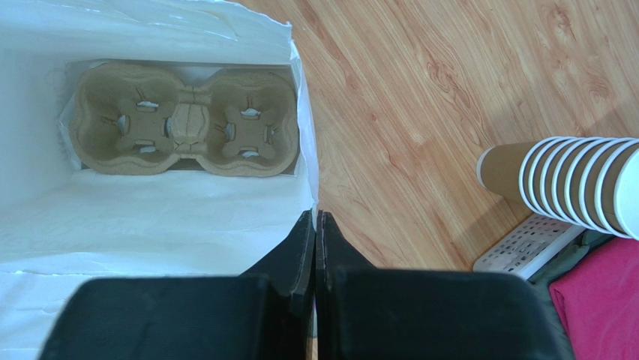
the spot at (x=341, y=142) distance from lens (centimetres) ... 39.9
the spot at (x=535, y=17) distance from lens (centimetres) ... 42.5
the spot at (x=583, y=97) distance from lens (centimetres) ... 45.6
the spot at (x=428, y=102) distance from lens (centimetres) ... 41.3
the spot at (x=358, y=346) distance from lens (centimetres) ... 3.0
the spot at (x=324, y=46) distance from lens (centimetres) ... 37.9
